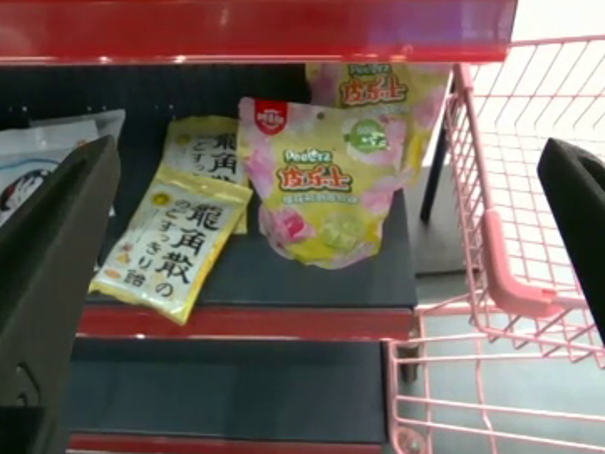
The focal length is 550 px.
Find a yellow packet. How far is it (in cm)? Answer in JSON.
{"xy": [161, 258], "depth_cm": 65.0}
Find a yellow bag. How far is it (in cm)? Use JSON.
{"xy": [399, 89], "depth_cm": 65.0}
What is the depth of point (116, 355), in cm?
100.8
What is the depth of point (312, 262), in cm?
66.3
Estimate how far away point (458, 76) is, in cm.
58.6
